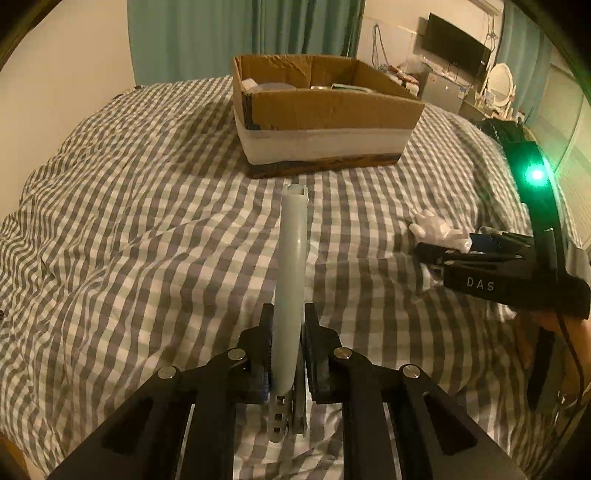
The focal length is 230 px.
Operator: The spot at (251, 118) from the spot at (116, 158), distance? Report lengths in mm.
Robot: 230 mm
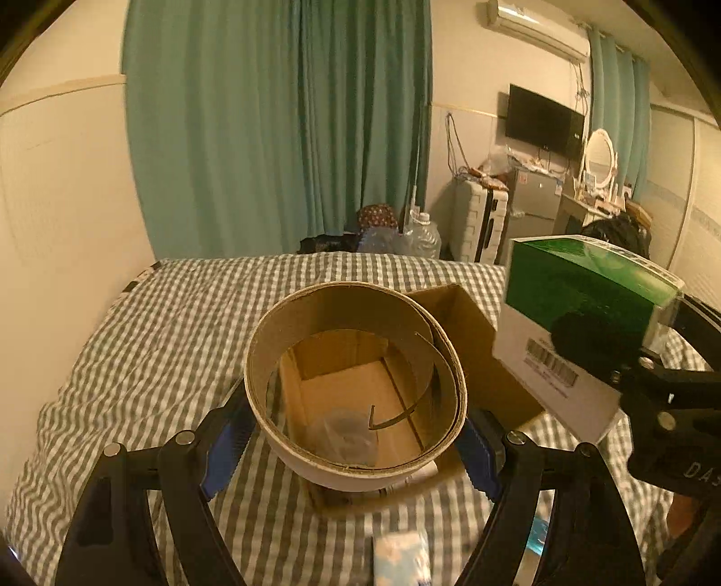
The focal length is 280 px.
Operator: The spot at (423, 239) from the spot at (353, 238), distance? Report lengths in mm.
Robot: 844 mm
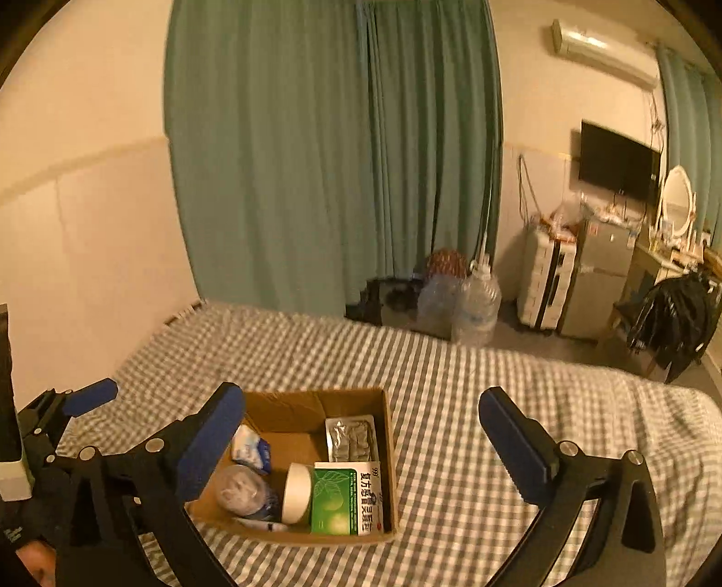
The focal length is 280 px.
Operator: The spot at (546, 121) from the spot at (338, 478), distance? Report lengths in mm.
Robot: 2174 mm
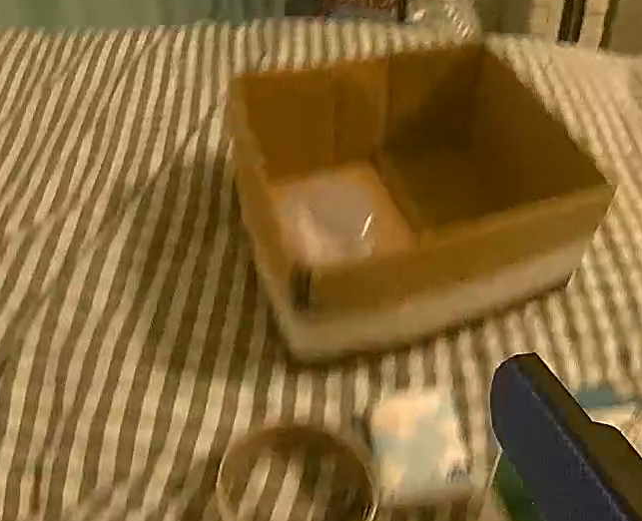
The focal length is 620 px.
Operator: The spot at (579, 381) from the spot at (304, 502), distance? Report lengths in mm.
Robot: 202 mm
